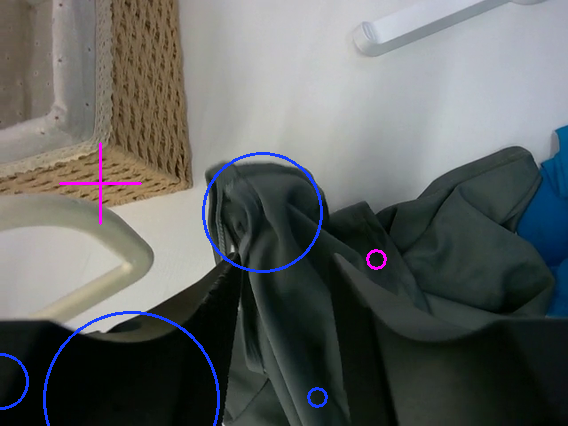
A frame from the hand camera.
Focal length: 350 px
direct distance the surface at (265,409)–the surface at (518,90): 38.2cm
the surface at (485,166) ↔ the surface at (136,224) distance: 38.9cm
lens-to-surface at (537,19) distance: 34.5cm
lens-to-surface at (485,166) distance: 32.6cm
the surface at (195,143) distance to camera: 42.1cm
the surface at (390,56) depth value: 37.7cm
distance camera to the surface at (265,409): 29.2cm
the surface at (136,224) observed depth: 42.5cm
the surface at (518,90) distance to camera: 33.8cm
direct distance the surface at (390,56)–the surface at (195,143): 24.3cm
